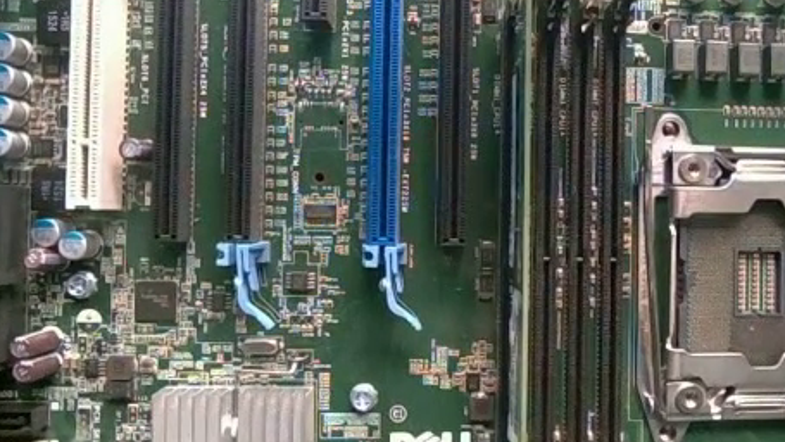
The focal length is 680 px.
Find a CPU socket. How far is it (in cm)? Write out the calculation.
Position in the image: (753, 246)
Edge pixels: (757, 147), (757, 418)
Span in the image = 418 − 147 = 271 px
Physical span ≈ 8.4 cm
Depth = focal length × physical span / span in the image = 680 × 8.4 / 271 = 21.1 cm
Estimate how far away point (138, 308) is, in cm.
19.9
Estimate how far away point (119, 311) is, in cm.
20.0
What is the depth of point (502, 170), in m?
0.21
